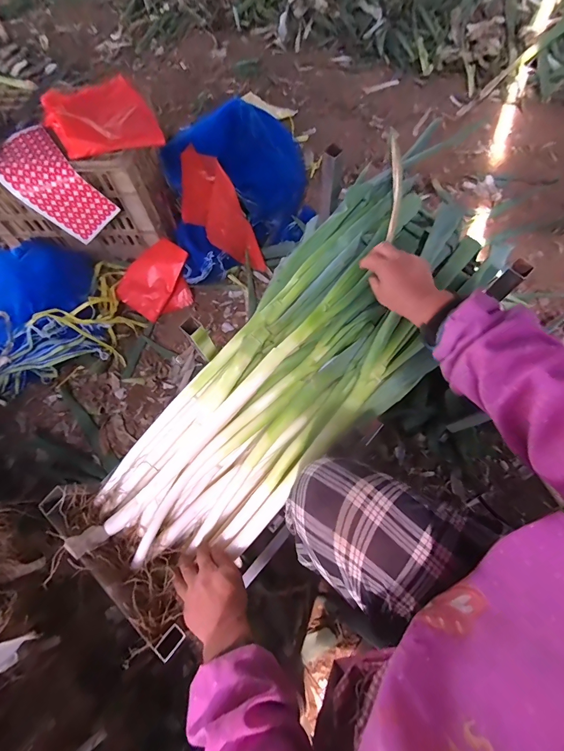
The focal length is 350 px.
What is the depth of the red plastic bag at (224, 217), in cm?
95.9
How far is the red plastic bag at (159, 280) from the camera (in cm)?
98.6
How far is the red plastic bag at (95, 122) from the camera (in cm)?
86.0
